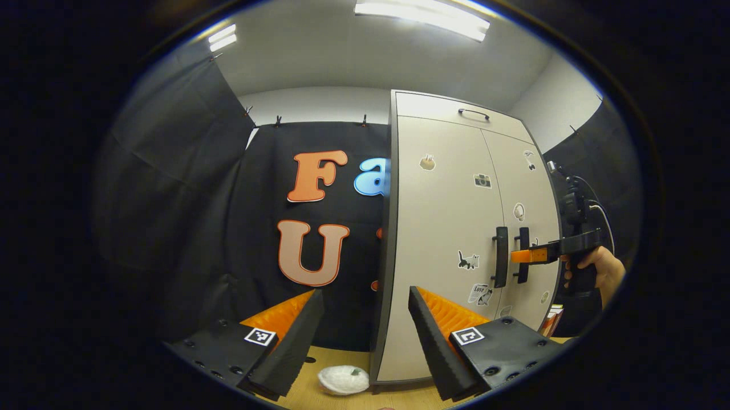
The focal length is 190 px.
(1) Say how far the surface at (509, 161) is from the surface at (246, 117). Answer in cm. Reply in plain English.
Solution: The real-world distance between the surface at (509, 161) and the surface at (246, 117) is approximately 131.3 centimeters.
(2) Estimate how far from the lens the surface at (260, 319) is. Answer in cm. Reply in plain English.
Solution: The z-distance from the camera to the surface at (260, 319) is 8.1 centimeters.
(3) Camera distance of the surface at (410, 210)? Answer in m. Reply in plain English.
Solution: The surface at (410, 210) has a depth from the camera of 0.355 meters.
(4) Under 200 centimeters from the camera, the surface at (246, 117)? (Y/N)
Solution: Y
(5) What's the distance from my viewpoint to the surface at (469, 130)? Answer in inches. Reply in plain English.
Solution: Relative to the camera, the surface at (469, 130) sits at a depth of 16.9 inches.
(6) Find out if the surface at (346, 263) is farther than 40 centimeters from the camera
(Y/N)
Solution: Y
